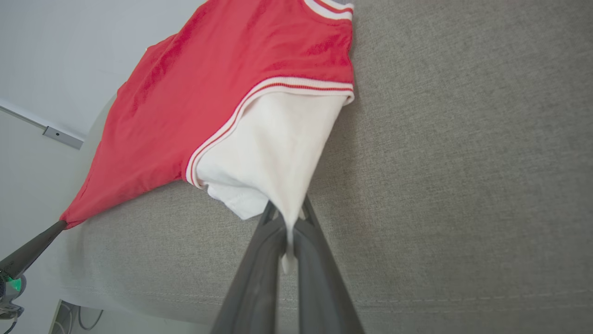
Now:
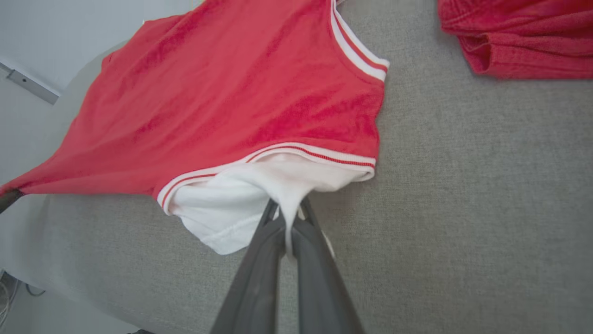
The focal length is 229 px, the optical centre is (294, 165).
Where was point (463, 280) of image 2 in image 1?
[463, 170]
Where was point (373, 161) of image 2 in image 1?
[351, 86]
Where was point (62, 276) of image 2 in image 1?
[101, 278]
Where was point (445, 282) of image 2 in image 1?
[445, 176]
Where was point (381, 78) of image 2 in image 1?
[348, 18]
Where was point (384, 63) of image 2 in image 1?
[348, 6]
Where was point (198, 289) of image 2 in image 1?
[218, 252]
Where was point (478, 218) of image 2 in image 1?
[465, 108]
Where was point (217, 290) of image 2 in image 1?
[234, 247]
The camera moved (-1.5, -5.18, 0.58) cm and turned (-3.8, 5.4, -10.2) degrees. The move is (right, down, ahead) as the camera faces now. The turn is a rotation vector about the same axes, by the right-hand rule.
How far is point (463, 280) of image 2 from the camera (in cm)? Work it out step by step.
Same point in image 1: (463, 170)
Lens distortion: too large to triangulate
Estimated depth ≈ 11.7 cm
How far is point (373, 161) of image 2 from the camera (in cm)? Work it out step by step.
Same point in image 1: (351, 86)
Lens distortion: small
Without the rotation = (351, 86) rotated by (3.8, -5.4, 10.2) degrees = (344, 80)
Disparity in y = 80 − 161 = -81 px
Pixels from centre = 80 − 165 = -85 px
Depth = (focal length × move down − pixels from centre × move ahead) / disparity = (229 × (-5.18) − (-85) × 0.58) / (-81) = (-1186.22 − (-49.3)) / (-81) = -1136.92 / (-81) = 14.0 cm
